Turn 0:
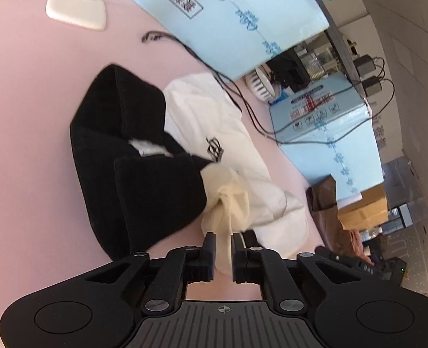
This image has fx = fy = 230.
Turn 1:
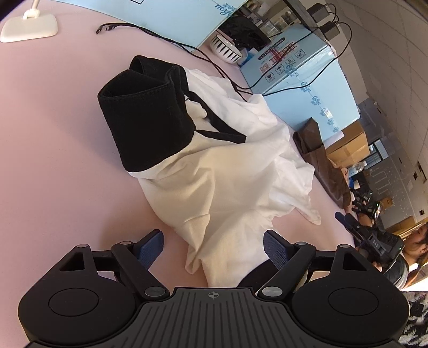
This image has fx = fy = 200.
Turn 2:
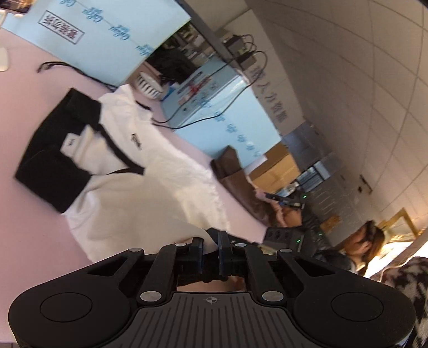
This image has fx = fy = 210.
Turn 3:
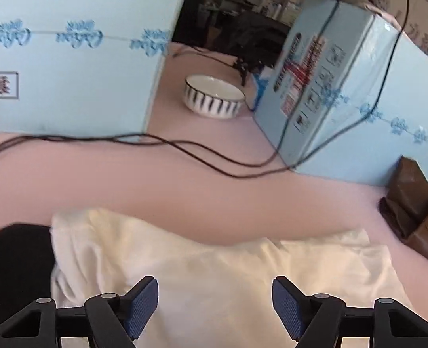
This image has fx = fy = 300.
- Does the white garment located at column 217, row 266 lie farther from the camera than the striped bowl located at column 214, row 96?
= No.
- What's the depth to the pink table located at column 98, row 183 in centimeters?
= 31.1
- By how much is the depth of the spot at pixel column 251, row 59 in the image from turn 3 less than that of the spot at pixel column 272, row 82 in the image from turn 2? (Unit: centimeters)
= 432.4
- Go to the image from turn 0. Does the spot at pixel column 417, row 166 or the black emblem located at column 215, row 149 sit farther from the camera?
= spot at pixel column 417, row 166
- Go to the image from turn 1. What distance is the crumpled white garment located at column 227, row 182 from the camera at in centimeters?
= 23.6
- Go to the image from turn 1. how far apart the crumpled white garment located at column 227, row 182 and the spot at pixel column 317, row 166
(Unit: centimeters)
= 49.1
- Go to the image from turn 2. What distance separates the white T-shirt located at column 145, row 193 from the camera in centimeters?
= 32.9
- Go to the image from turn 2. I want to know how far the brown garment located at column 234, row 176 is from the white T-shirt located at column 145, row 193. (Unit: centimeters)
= 44.5
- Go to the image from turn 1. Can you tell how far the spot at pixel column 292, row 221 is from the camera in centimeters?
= 34.7
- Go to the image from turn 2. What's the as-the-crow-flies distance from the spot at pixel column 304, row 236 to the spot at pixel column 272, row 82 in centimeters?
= 559.9
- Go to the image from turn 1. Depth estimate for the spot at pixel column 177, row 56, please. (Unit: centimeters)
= 34.9
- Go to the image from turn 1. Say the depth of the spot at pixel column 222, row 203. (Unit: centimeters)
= 21.6
